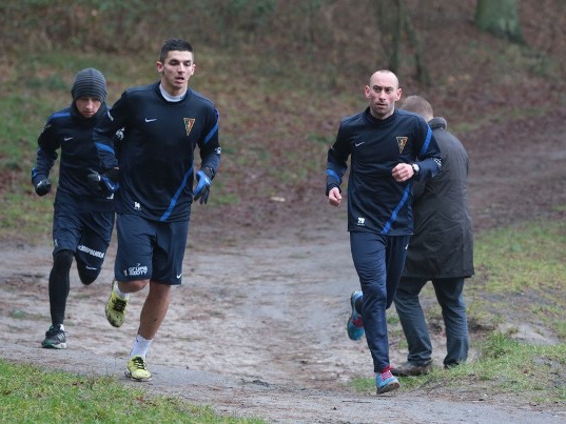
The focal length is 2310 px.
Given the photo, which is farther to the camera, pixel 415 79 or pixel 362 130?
pixel 415 79

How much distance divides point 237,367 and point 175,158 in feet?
14.6

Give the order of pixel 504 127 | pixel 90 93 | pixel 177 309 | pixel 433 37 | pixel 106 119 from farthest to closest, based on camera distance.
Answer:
pixel 433 37
pixel 504 127
pixel 177 309
pixel 90 93
pixel 106 119

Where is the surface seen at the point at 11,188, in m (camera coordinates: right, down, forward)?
(-4.12, -0.35, 34.93)

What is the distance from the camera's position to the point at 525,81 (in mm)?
59897

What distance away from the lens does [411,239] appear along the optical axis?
1790 cm

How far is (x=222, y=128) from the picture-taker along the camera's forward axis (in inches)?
1779

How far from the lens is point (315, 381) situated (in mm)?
18592

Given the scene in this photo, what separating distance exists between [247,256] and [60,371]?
15297 millimetres

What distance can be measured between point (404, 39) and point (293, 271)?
36.5m

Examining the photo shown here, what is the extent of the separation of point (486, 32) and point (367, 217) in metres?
51.2

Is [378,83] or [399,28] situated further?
[399,28]

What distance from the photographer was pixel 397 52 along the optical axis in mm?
56076

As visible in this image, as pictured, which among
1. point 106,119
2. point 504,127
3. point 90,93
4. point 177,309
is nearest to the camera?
point 106,119

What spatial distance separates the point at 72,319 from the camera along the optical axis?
22061 mm

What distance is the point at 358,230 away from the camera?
629 inches

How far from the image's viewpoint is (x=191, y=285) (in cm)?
2618

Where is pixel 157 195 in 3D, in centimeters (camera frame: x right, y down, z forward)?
(-83, -11, 1533)

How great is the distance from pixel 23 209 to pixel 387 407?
19.6 metres

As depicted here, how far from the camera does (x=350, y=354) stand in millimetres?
20434

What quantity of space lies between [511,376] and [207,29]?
146ft

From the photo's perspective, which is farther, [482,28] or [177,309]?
[482,28]

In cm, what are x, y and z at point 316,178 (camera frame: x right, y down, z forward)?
(60, -60, 4103)
